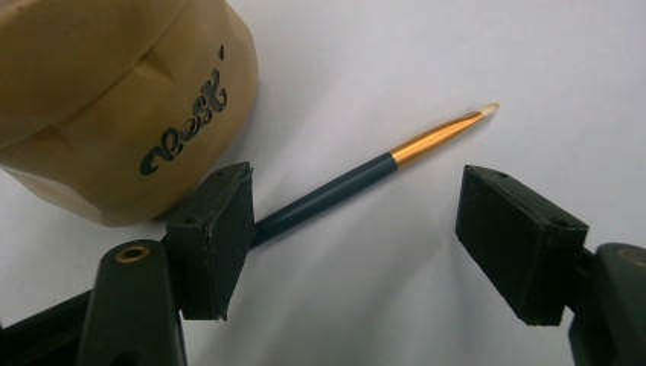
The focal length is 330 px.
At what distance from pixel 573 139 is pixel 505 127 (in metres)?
0.024

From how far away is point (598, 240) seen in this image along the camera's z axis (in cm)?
11.1

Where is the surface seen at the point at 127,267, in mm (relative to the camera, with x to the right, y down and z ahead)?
(-36, 16, 61)

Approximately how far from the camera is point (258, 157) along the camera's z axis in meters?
0.124

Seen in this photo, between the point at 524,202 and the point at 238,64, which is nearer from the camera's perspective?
the point at 524,202

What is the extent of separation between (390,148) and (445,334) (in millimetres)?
65

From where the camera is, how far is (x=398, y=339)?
0.107 meters

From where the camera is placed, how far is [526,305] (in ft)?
0.215

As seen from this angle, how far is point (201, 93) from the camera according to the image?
0.088m

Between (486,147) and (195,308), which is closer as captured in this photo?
(195,308)

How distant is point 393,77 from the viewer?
0.129m

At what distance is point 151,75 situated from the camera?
7.1cm

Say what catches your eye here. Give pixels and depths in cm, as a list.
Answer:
- dark-handled brush [358, 179]: 11.4 cm
- tan pouch [115, 98]: 6.8 cm

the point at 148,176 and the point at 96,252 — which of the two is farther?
the point at 96,252

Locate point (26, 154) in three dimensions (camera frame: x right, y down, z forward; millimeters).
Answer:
(-59, -6, 66)

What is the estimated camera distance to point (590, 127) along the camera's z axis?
120 mm

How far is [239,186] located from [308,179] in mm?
38

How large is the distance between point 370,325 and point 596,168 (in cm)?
9.7
